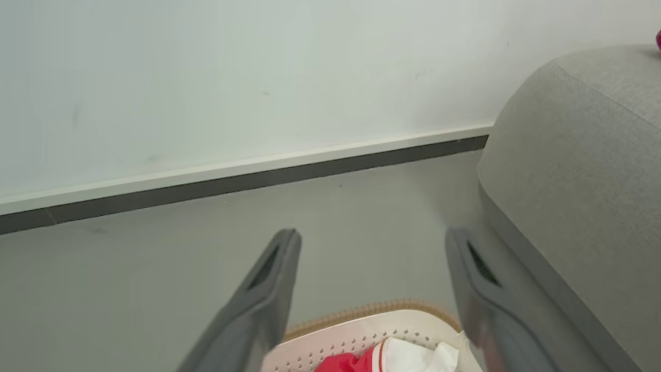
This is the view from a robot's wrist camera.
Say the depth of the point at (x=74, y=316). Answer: 526 millimetres.
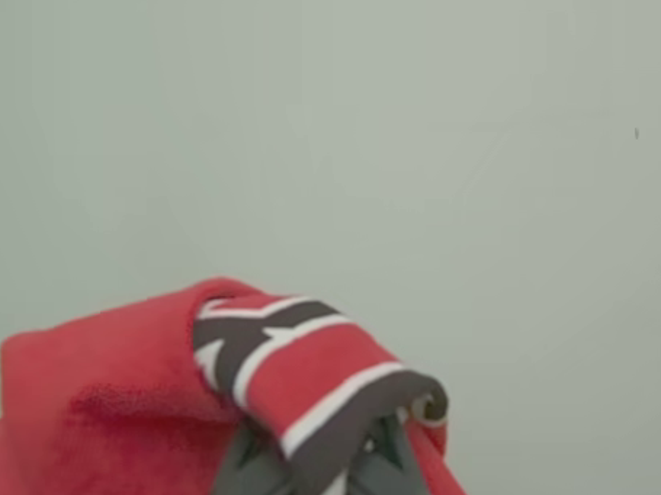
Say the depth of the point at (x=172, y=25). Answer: 672 millimetres.
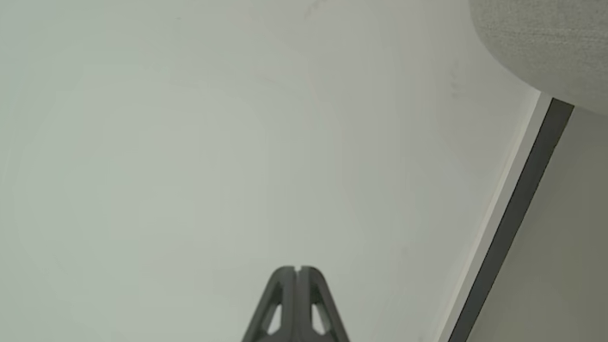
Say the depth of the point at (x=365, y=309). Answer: 775 millimetres.
